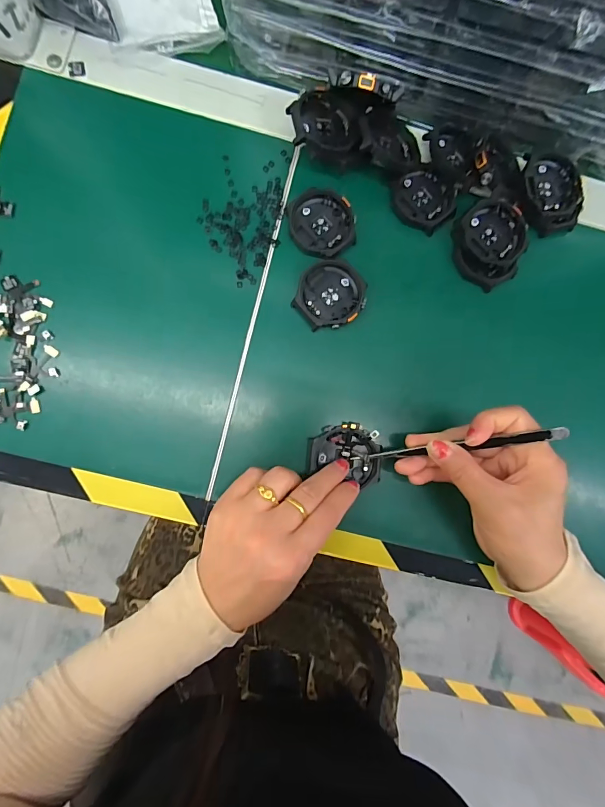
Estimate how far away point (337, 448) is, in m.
0.277
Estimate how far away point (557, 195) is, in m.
0.301
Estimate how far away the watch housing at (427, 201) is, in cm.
30.9
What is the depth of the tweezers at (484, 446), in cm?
25.5
